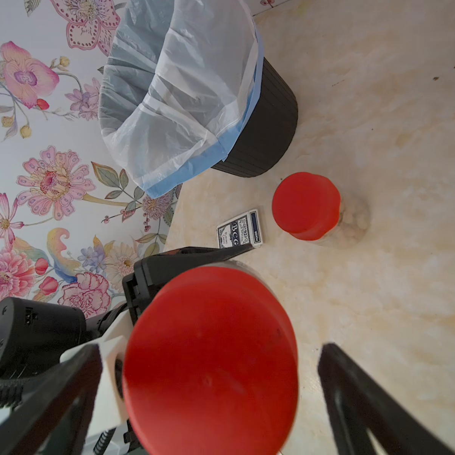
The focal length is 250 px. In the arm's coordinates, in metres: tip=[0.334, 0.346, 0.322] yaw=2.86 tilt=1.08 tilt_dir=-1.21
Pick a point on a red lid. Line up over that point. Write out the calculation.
Red lid: at (209, 355)
Where the gripper would land: (210, 363)
Gap right in the image ~ 0.004 m
Gap up in the image ~ 0.003 m
Image right, in the arm's axes = (cos(yaw), sin(yaw)) = (cos(2.86), sin(2.86)) = (-0.961, 0.278)
Image up, in the arm's axes = (-sin(yaw), cos(yaw)) = (-0.278, -0.961)
Move = gap right * image right + gap up * image up = 0.004 * (-0.961, 0.278) + 0.003 * (-0.278, -0.961) = (-0.005, -0.002) m
Goal = tip + move = (0.334, 0.346) + (-0.005, -0.002) = (0.329, 0.344) m
Distance to move = sqrt((-0.005)**2 + (-0.002)**2) = 0.005 m
Lined up to begin with (within 0.02 m)? 0.005 < 0.02, so yes
